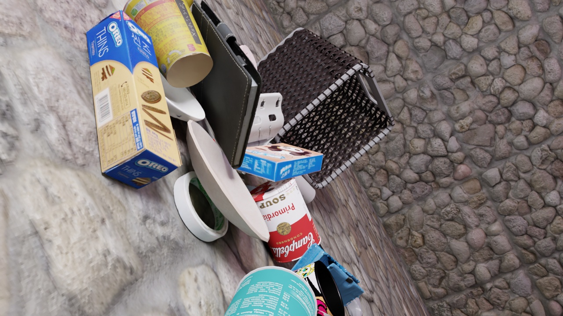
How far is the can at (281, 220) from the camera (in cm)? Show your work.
Edges: (267, 181), (299, 258)
Real span ≈ 13.8 cm
Apparent span = √((299 - 267)² + (258 - 181)²) = 83 px
Focal length ≈ 400 px
Depth = focal length × real span / apparent span = 400 × 13.8 / 83 = 66.5 cm
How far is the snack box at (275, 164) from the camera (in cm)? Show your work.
Edges: (245, 150), (320, 170)
Real span ≈ 12.9 cm
Apparent span = √((320 - 245)² + (170 - 150)²) = 78 px
Depth = focal length × real span / apparent span = 400 × 12.9 / 78 = 66.2 cm
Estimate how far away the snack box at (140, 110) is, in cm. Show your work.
Edges: (105, 17), (145, 185)
Real span ≈ 19.2 cm
Apparent span = √((145 - 105)² + (185 - 17)²) = 173 px
Depth = focal length × real span / apparent span = 400 × 19.2 / 173 = 44.4 cm
